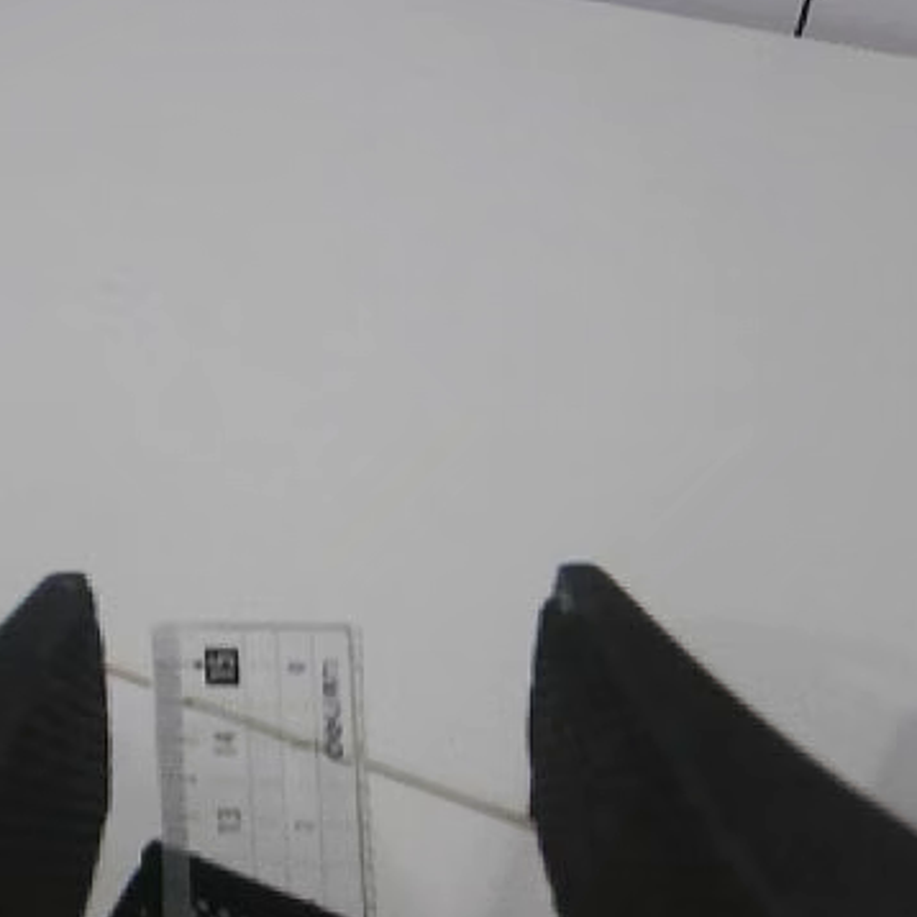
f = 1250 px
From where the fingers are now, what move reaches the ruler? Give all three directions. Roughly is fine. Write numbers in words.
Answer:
left by one centimetre, then down by five centimetres, then forward by three centimetres
